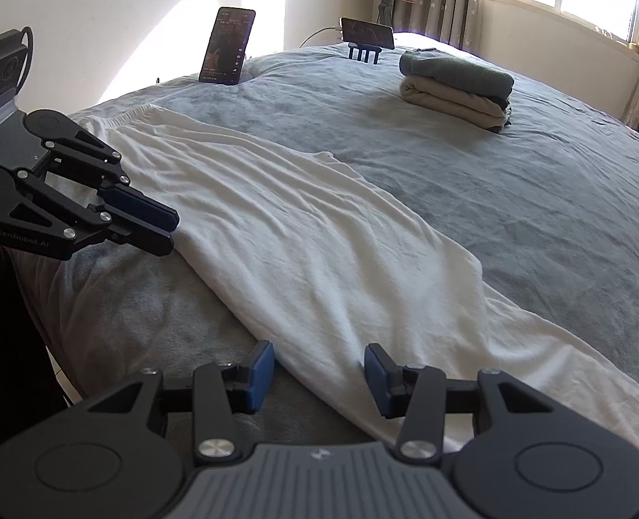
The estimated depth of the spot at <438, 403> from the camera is 0.075 m.
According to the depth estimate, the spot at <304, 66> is 0.658 m from the camera.
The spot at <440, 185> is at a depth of 0.328 m.
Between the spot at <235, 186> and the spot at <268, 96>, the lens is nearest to the spot at <235, 186>.
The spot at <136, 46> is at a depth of 0.954 m.
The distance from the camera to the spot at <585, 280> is 0.237 m.
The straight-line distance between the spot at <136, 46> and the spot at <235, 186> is 1.151 m.
